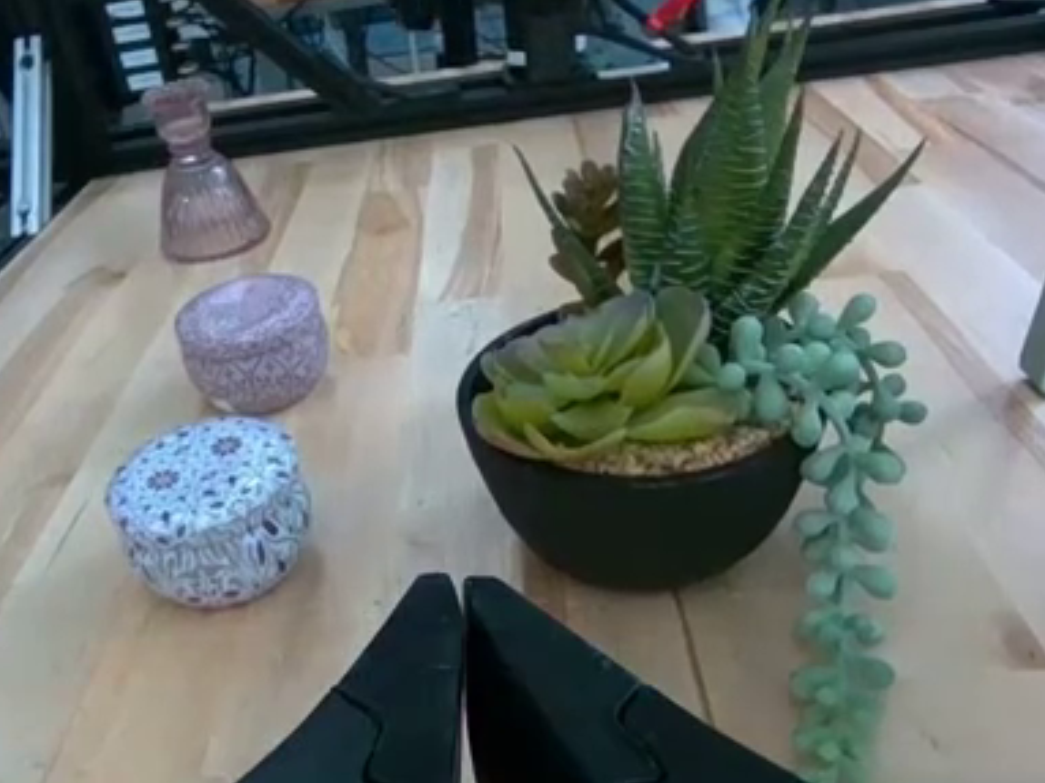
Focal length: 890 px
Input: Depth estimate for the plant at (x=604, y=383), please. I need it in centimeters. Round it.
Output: Approx. 22 centimeters
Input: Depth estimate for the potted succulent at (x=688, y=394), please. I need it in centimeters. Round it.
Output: Approx. 22 centimeters
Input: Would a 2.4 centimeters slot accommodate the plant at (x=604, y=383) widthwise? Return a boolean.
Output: False
